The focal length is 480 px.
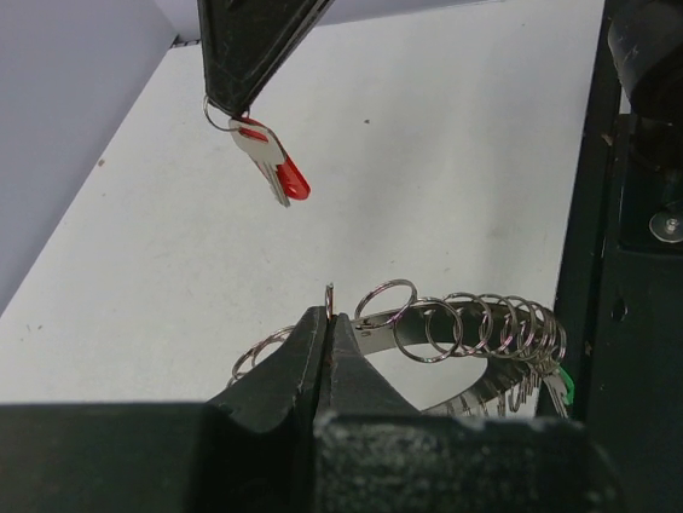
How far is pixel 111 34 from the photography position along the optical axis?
0.78 meters

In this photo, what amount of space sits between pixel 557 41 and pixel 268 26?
462 mm

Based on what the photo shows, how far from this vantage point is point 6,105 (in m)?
0.65

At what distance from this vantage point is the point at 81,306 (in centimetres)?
60.2

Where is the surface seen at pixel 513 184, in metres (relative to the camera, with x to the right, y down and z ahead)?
(0.163, -0.068, 0.452)

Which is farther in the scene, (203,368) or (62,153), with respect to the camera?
(62,153)

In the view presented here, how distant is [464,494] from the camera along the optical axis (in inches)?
1.17

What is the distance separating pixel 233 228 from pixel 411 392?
0.29 meters

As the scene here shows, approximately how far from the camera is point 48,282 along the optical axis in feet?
2.14

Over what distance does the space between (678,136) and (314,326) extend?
377 millimetres

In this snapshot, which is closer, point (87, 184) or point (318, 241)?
point (318, 241)

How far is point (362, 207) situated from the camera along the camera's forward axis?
508 millimetres

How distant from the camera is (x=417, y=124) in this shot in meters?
0.54

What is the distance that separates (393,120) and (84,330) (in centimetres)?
45.2

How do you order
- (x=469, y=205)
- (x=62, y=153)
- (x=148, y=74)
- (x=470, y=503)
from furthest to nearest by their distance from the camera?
1. (x=148, y=74)
2. (x=62, y=153)
3. (x=469, y=205)
4. (x=470, y=503)

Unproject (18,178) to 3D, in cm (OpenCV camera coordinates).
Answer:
(-46.1, -11.1, 67.5)

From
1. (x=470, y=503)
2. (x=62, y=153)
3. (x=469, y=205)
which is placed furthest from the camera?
(x=62, y=153)

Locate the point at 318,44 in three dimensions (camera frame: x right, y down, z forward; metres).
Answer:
(-0.033, -0.306, 0.690)

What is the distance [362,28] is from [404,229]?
0.35 metres

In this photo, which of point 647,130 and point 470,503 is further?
point 647,130

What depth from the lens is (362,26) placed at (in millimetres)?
673

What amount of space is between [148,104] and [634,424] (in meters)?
0.79

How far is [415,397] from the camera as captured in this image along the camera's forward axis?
0.39 meters
